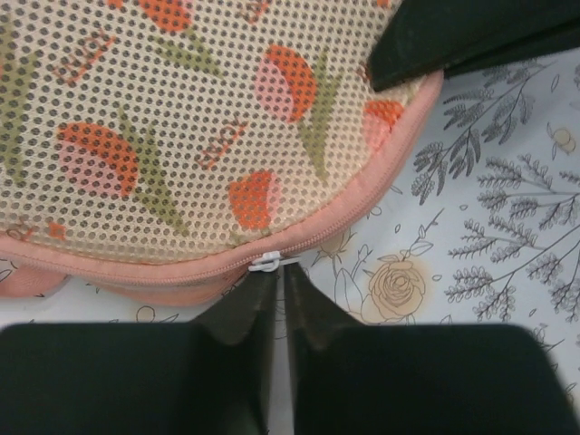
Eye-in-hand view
[INFO] lateral gap from the jaws to the bag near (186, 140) (millimeters): left by 33
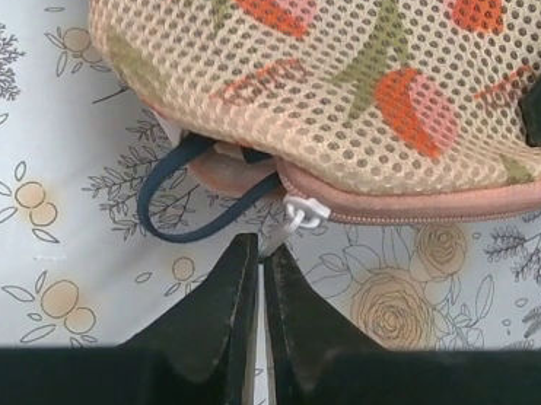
[INFO] lateral gap from the jaws to the bag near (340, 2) (millimeters): right by 19
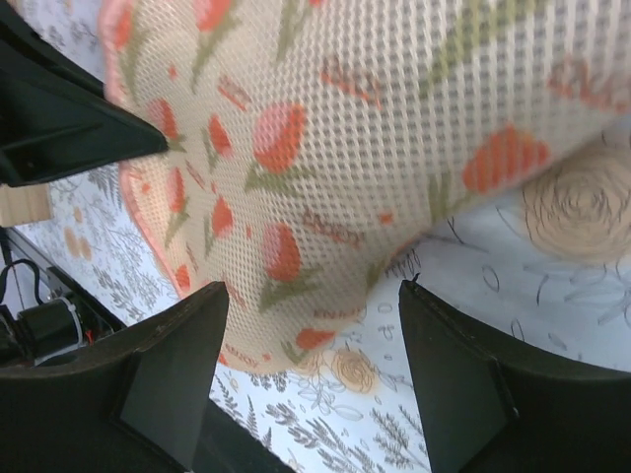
[INFO] lateral gap from the jaws to the fern-printed table cover near (340, 413) (millimeters): right by 16
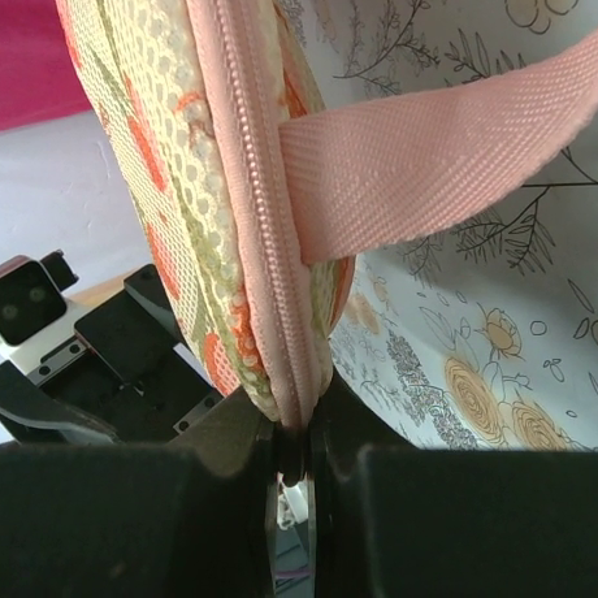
[INFO] lateral gap from the jaws to the bag near (261, 187) (millimeters): left by 4
